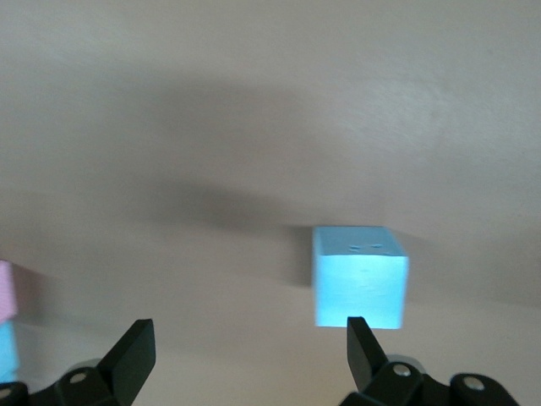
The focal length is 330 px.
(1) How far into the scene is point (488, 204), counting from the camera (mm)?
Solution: Approx. 266 millimeters
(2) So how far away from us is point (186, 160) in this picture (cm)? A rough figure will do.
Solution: Approx. 27 centimeters
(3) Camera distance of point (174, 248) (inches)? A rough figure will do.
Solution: Approx. 12 inches
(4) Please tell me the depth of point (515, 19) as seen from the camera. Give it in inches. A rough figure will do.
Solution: Approx. 9 inches
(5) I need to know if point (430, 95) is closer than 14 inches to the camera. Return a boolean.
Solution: True
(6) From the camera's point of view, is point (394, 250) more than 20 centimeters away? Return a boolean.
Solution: True
